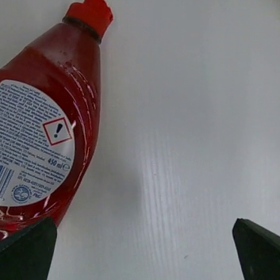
### How far forward along the gripper's axis does the red bottle near (x=23, y=146) sit relative to the gripper's fingertips, in inches?
~2.9 inches

### how much do we shift the wrist sideways to center the fingers on the red bottle near (x=23, y=146)
Measure in inches.
left by 3.3 inches

